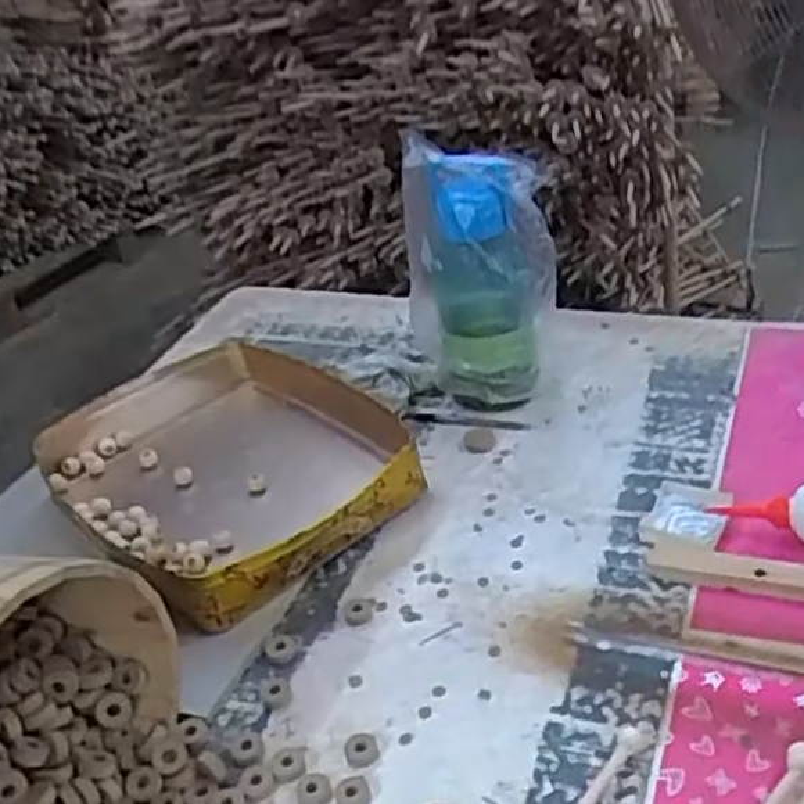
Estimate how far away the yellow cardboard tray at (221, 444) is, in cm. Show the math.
Edge pixels: (110, 559), (362, 389)
Physical size ≈ 31.9 cm
Size in pixels = √((362 - 110)² + (559 - 389)²) = 304 px
Focal length ≈ 980 px
Distance from the camera = focal length × physical size / size in pixels = 980 × 31.9 / 304 = 102.8 cm
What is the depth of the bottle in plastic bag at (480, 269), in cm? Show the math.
Edge pixels: (475, 154), (491, 408)
Physical size ≈ 28.6 cm
Size in pixels = √((491 - 475)² + (408 - 154)²) = 255 px
Distance from the camera = focal length × physical size / size in pixels = 980 × 28.6 / 255 = 109.9 cm
